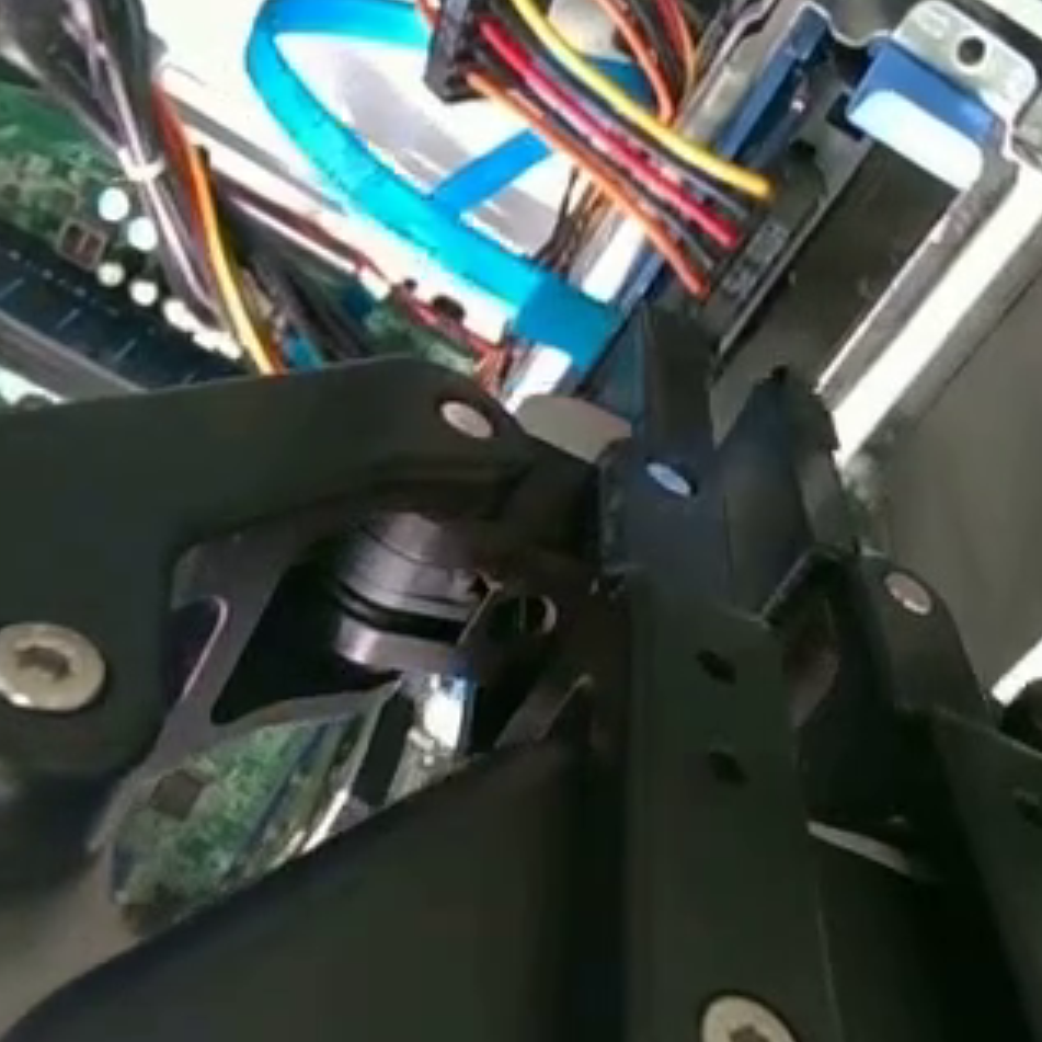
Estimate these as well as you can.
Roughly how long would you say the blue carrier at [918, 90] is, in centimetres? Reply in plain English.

The physical length of the blue carrier at [918, 90] comes to roughly 2 cm.

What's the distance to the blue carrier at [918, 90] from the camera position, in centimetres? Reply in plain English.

The distance from the camera to the blue carrier at [918, 90] is 15 cm.

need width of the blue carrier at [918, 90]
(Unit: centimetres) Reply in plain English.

Measured across, the blue carrier at [918, 90] comes to 1 cm.

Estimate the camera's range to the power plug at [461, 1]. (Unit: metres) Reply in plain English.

Measured from the camera, the power plug at [461, 1] is 0.16 m away.

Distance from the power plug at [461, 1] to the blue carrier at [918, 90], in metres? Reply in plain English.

Taking depth into account, the blue carrier at [918, 90] and the power plug at [461, 1] are 0.06 m apart.

